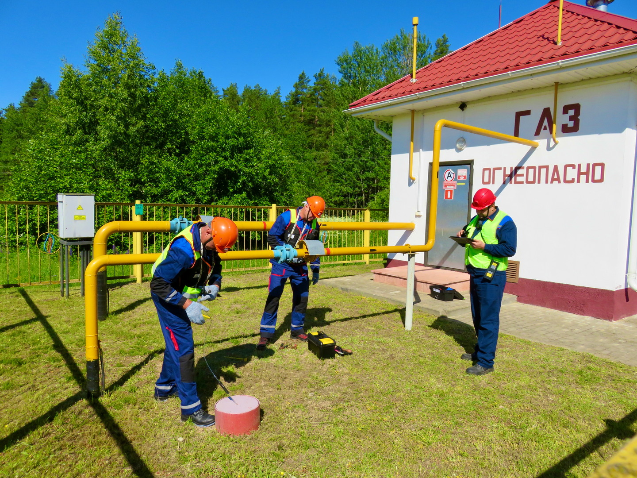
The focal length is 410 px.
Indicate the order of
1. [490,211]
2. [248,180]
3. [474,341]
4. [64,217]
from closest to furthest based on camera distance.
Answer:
1. [490,211]
2. [474,341]
3. [64,217]
4. [248,180]

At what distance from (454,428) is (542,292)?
517 cm

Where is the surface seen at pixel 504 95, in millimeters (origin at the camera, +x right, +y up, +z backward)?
(3740, 2877, -8188)

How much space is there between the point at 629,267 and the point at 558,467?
519 cm

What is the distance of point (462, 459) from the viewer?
3.10 meters

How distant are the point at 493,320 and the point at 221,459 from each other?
322cm

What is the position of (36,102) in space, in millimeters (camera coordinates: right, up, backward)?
(-39924, 19290, -57562)

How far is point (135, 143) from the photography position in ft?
68.3

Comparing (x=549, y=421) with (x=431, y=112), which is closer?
(x=549, y=421)

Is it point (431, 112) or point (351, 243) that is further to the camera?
point (351, 243)

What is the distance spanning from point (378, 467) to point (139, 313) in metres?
5.16

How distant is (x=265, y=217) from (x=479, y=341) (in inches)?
408

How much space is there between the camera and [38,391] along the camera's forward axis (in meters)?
3.93

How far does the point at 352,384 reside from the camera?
14.3 feet

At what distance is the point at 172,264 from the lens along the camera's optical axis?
327 cm

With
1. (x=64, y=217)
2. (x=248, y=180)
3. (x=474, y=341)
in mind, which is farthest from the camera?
(x=248, y=180)

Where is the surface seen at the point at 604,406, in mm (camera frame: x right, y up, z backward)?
(2728, -1601, -3885)

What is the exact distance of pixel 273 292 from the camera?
528 centimetres

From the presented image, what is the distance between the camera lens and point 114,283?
29.9 ft

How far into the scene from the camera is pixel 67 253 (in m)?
7.52

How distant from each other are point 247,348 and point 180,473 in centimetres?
244

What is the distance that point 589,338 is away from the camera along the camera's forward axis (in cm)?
589

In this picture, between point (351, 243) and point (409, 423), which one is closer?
point (409, 423)
